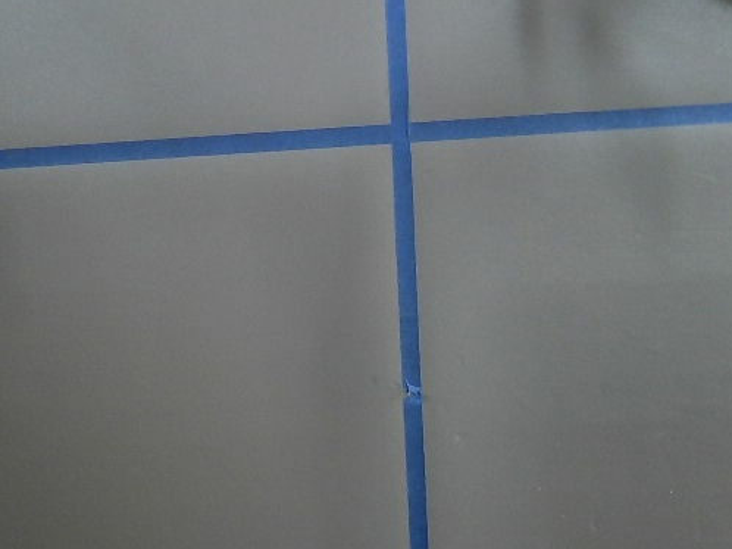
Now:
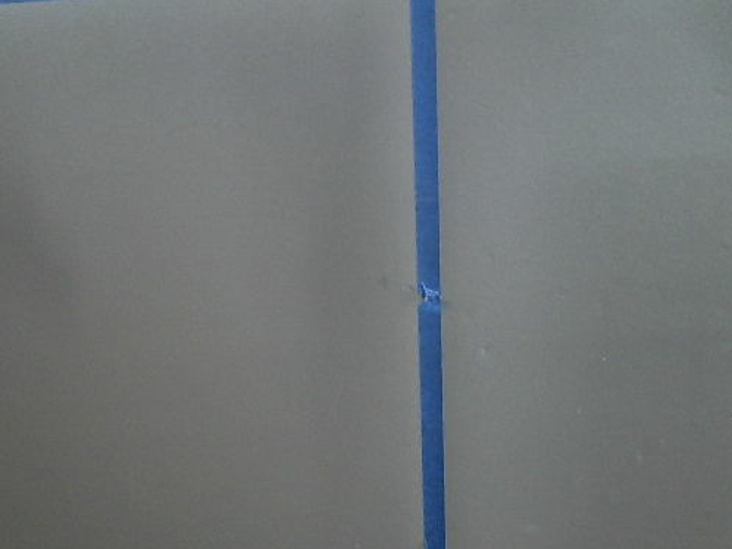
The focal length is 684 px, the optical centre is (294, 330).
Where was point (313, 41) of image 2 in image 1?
[318, 193]
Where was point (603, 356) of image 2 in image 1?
[557, 442]
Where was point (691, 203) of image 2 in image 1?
[621, 318]
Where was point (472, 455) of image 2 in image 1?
[451, 526]
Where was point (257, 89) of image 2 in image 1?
[274, 228]
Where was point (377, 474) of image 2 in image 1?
[371, 542]
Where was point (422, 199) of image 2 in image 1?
[405, 314]
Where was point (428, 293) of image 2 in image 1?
[411, 389]
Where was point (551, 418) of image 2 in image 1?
[517, 495]
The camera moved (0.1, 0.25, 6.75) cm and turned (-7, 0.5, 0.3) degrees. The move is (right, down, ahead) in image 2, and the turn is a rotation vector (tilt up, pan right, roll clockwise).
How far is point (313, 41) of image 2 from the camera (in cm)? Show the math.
Match in image 1: (318, 193)
Lens distortion: small
With the camera's turn undone = (318, 193) rotated by (7, -0.5, -0.3) degrees = (312, 103)
Disparity in y = 103 − 41 = 62 px
Pixels from centre = 103 − 330 = -227 px
Depth = (focal length × move down − pixels from centre × move ahead) ÷ disparity = (684 × 0.25 − (-227) × 6.75) ÷ 62 = (171 − (-1532.25)) ÷ 62 = 1703.25 ÷ 62 = 27.5 cm
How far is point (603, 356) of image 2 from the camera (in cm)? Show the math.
Match in image 1: (557, 442)
Lens distortion: small
With the camera's turn undone = (557, 442) rotated by (7, -0.5, -0.3) degrees = (547, 356)
Disparity in x = 547 − 603 = -56 px
Pixels from centre = 547 − 294 = 253 px
Depth = (focal length × move right − pixels from centre × move ahead) ÷ disparity = (684 × 0.1 − 253 × 6.75) ÷ (-56) = (68.4 − 1707.75) ÷ (-56) = -1639.35 ÷ (-56) = 29.3 cm
